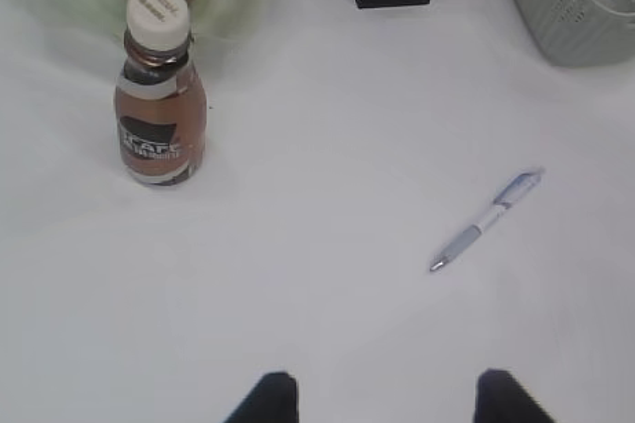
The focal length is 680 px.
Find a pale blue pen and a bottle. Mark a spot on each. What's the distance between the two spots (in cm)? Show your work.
Pale blue pen: pixel (517, 189), depth ≈ 57.4 cm
Bottle: pixel (159, 95), depth ≈ 40.4 cm
Difference in the image plane ≈ 25.2 cm
Depth difference = 57.4 - 40.4 = 17.0 cm
Distance = sqrt(difference in the image plane^2 + depth difference^2) = sqrt(25.2^2 + 17.0^2) = 30.4 cm
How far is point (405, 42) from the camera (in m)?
0.61
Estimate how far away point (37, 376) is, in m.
0.43
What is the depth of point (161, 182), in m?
0.49
